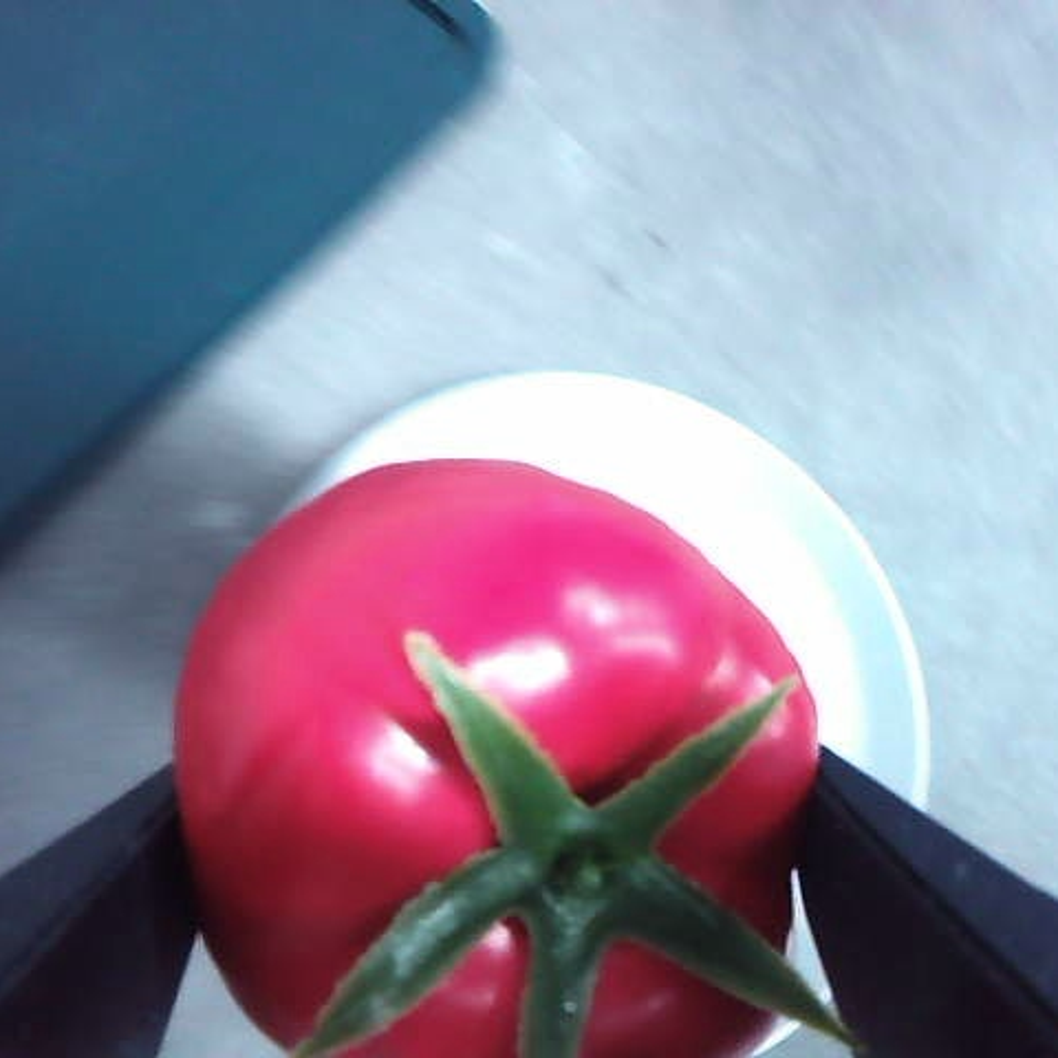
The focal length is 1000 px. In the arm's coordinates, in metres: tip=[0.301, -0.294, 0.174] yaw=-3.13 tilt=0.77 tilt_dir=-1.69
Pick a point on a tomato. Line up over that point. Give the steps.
Tomato: at (329, 792)
Spot straight below the gripper: (513, 770)
Offset right in the picture ~ -0.020 m
Offset up in the picture ~ -0.007 m
Picture right, in the arm's axes = (cos(yaw), sin(yaw)) = (cos(-3.13), sin(-3.13)) = (-1.000, -0.012)
Picture up, in the arm's axes = (-sin(yaw), cos(yaw)) = (0.012, -1.000)
Move = offset right * picture right + offset up * picture up = -0.020 * (-1.000, -0.012) + (-0.007) * (0.012, -1.000) = (0.020, 0.007) m
Target = tip + move = (0.301, -0.294) + (0.020, 0.007) = (0.321, -0.287) m
Distance to move = sqrt(0.020**2 + 0.007**2) = 0.021 m
Lined up already (within 0.02 m)? 0.021 >= 0.02, so no
